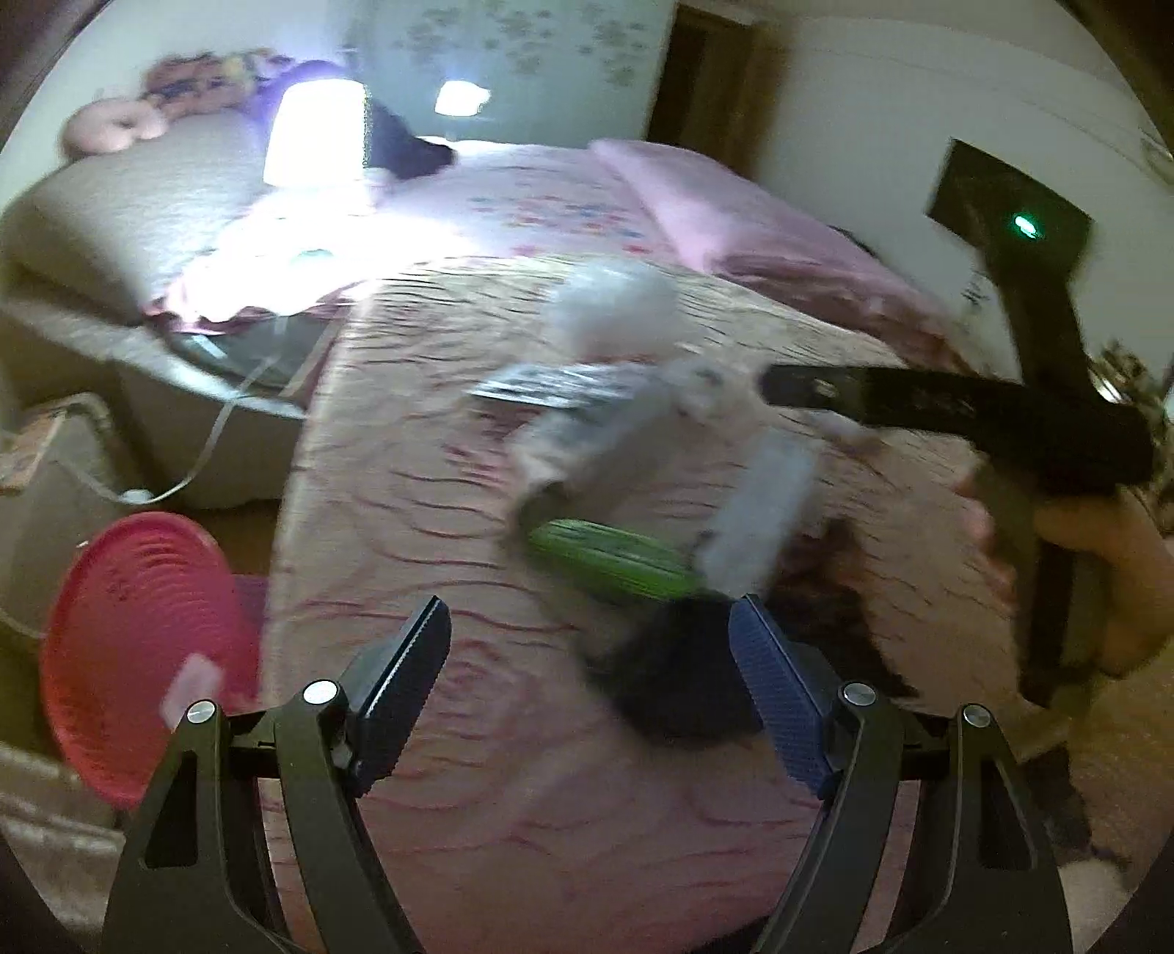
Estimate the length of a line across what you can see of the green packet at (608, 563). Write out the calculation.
Real span: about 6.5 cm
Edge pixels: (530, 545), (701, 584)
Span in pixels = sqrt((701 - 530)^2 + (584 - 545)^2) = 175 px
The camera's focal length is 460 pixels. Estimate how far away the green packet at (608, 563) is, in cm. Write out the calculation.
Distance = focal length * real span / span in pixels = 460 * 6.5 / 175 = 17.1 cm
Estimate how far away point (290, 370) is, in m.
0.635
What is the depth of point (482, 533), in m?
0.194
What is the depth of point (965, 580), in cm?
23.9
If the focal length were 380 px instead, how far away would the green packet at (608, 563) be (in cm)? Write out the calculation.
Distance = focal length * real span / span in pixels = 380 * 6.5 / 175 = 14.1 cm
